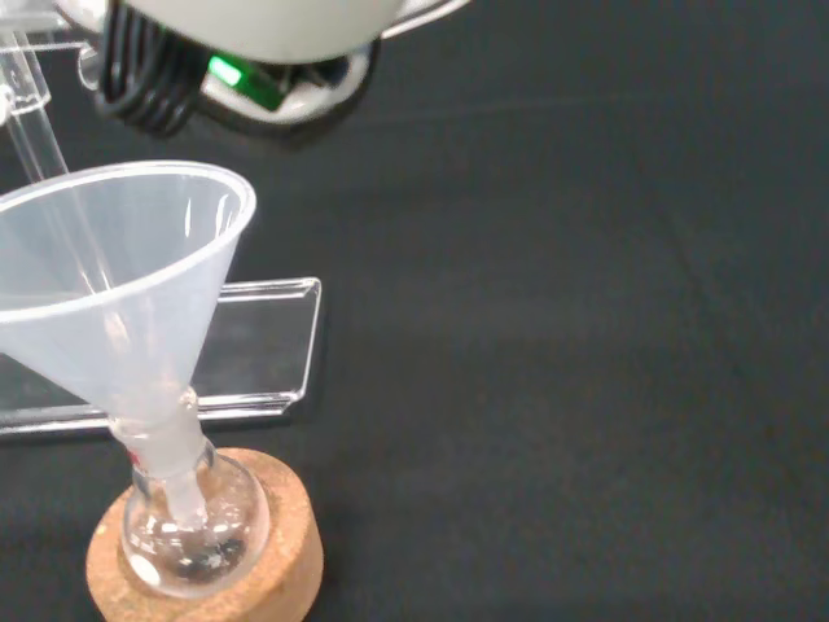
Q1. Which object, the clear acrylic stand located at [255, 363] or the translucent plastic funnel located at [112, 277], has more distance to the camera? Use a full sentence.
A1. Comparing how far the clear acrylic stand located at [255, 363] and the translucent plastic funnel located at [112, 277] are from the camera, the farther is the clear acrylic stand.

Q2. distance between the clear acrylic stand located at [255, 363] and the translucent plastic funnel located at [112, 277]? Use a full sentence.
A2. The real-world distance between the clear acrylic stand located at [255, 363] and the translucent plastic funnel located at [112, 277] is approximately 0.151 m.

